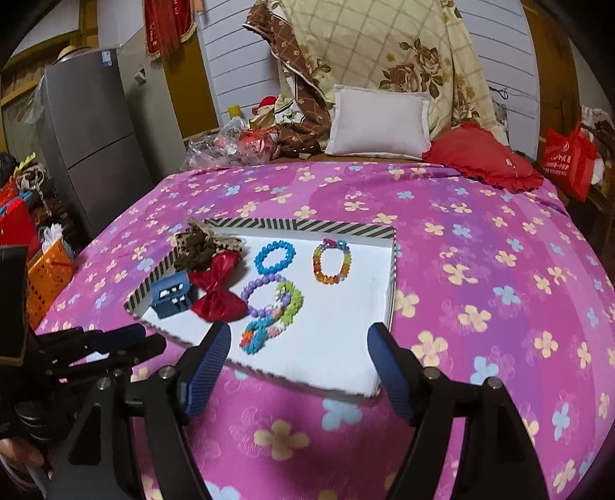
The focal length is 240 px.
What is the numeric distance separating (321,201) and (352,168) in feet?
0.70

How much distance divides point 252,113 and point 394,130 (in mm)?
776

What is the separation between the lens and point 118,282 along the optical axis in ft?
1.25

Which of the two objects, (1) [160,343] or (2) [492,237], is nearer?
(1) [160,343]

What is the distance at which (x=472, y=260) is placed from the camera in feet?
0.89

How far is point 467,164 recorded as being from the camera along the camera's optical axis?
49.7 centimetres

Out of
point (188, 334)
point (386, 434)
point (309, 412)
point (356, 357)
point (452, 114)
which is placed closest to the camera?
point (386, 434)

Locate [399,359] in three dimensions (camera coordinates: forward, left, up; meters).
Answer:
(0.084, -0.042, -0.039)

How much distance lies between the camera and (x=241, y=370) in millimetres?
205

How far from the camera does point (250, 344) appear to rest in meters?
0.23

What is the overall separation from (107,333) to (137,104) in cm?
199.8

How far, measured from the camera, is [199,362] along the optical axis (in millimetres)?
82

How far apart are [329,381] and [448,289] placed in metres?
0.18

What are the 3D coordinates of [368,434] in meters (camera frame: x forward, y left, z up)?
(0.151, -0.060, -0.142)

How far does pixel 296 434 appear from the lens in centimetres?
16.2

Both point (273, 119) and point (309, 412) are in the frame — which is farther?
point (273, 119)

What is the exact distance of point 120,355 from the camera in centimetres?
12.3

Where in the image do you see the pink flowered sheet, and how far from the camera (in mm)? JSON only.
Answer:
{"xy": [481, 269], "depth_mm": 257}

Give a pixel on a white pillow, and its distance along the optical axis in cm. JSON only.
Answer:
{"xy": [381, 119], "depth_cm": 74.5}
